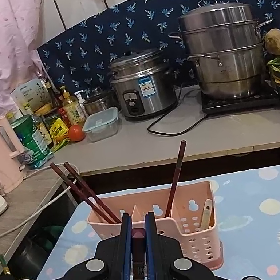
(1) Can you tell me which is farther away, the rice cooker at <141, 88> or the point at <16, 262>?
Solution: Probably the rice cooker at <141, 88>.
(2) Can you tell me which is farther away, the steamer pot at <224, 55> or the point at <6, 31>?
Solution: Probably the point at <6, 31>.
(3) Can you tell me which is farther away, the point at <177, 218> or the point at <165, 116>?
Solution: Probably the point at <165, 116>.
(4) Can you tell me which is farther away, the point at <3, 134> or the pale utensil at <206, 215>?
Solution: Probably the point at <3, 134>.
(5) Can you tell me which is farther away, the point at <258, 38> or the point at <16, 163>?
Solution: Probably the point at <16, 163>.
